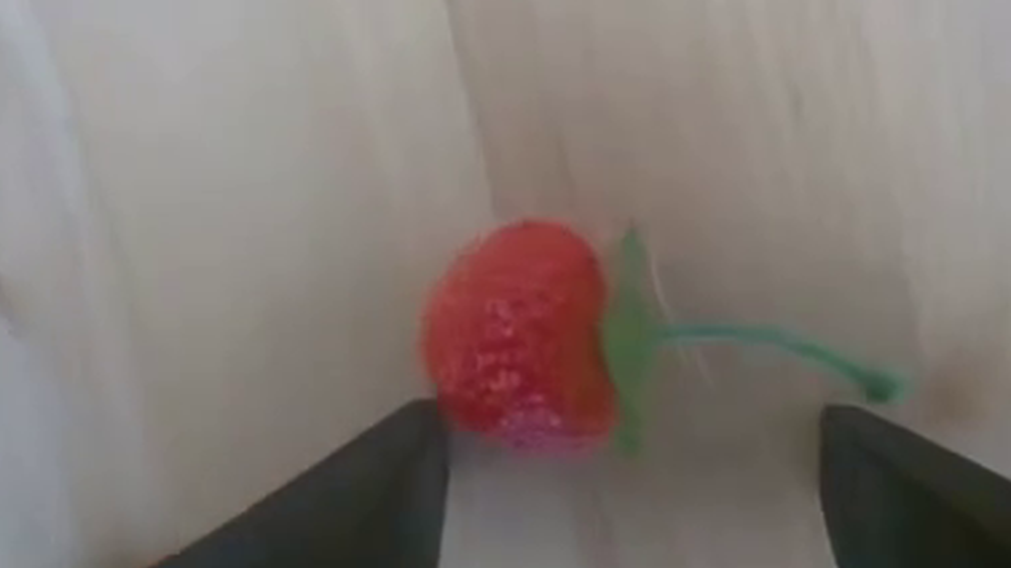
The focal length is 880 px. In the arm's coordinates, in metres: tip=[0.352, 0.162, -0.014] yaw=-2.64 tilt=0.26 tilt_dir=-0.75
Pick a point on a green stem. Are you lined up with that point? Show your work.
Green stem: at (770, 338)
Going straight down, the gripper lands at: (653, 457)
Error right in the image ≈ 0.014 m
Error up in the image ≈ 0.015 m
Image right, in the arm's axes = (cos(yaw), sin(yaw)) = (cos(-2.64), sin(-2.64)) = (-0.877, -0.481)
Image up, in the arm's axes = (-sin(yaw), cos(yaw)) = (0.481, -0.877)
Move = error right × image right + error up × image up = 0.014 × (-0.877, -0.481) + 0.015 × (0.481, -0.877) = (-0.005, -0.020) m
Goal = tip + move = (0.352, 0.162) + (-0.005, -0.020) = (0.347, 0.142) m
Distance to move = √((-0.005)² + (-0.020)²) = 0.021 m
Lined up (within 0.02 m)? 0.021 ≥ 0.02, so no
